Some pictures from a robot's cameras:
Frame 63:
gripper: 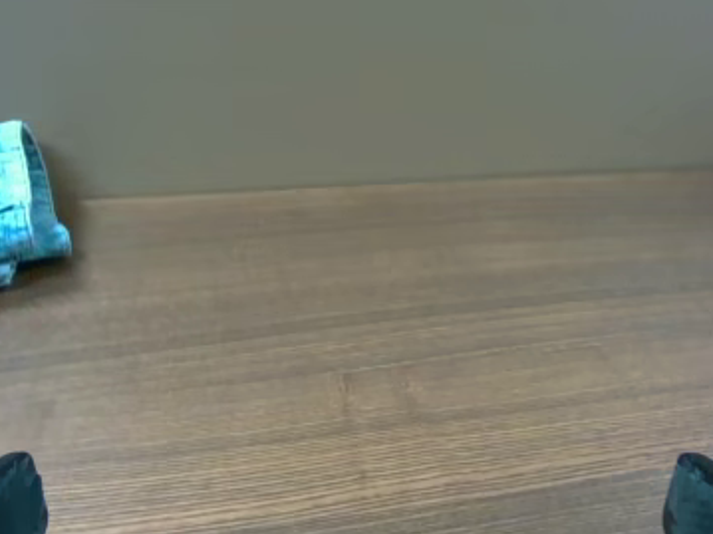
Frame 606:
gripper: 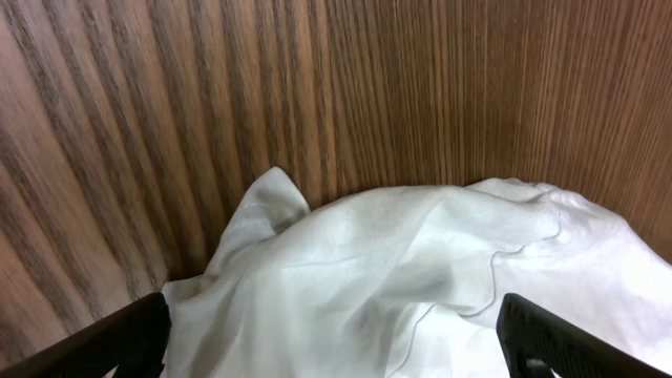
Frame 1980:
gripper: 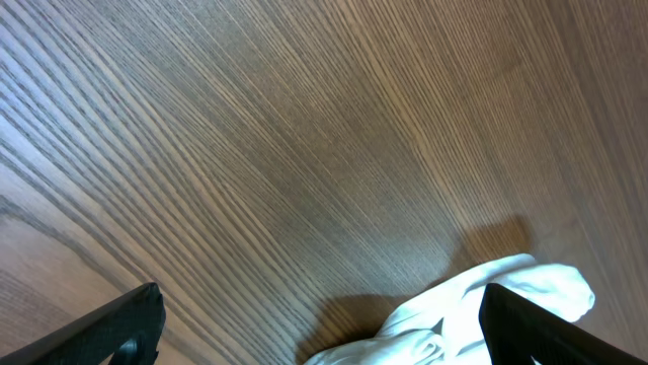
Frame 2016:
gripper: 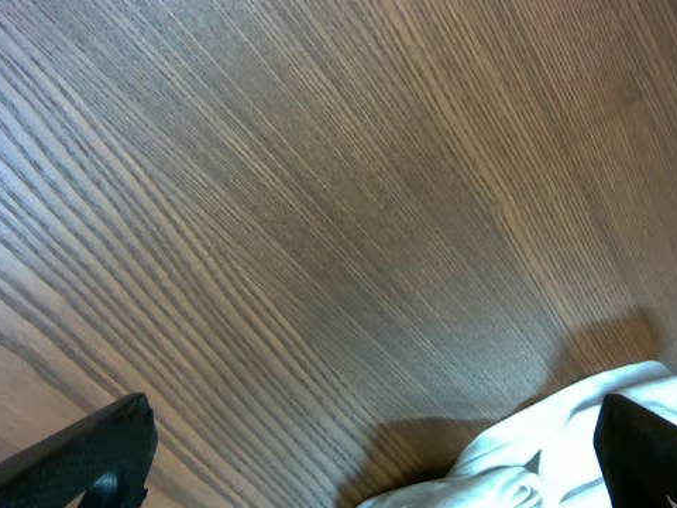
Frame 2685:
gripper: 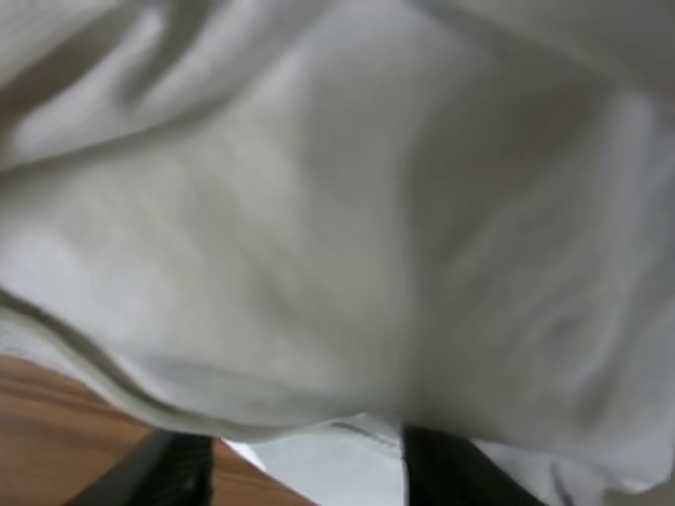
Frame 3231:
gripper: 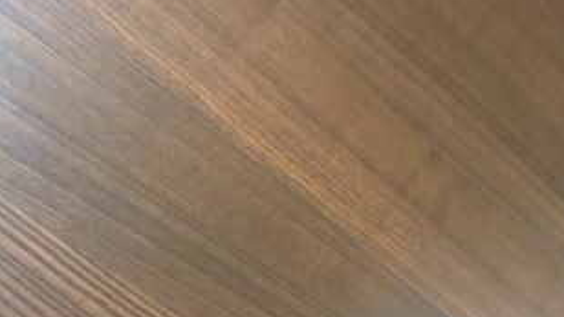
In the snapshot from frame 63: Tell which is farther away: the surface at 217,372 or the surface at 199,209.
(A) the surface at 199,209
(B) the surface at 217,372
(A)
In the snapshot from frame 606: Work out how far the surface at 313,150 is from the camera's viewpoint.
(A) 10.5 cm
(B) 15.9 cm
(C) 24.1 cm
(A)
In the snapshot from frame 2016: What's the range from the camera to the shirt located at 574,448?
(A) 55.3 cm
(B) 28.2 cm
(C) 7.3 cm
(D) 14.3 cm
(B)
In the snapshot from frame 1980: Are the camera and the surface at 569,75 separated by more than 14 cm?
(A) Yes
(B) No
(A)
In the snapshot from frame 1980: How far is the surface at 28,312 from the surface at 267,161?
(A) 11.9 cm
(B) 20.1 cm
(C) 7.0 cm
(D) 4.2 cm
(B)
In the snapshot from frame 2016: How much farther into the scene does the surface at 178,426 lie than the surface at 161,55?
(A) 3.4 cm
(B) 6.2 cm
(B)
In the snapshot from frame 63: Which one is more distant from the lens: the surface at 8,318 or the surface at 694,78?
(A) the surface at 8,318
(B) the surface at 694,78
(B)
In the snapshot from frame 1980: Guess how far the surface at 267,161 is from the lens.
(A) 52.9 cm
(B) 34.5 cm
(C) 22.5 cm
(C)
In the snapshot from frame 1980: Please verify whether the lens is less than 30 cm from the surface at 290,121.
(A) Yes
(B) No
(A)
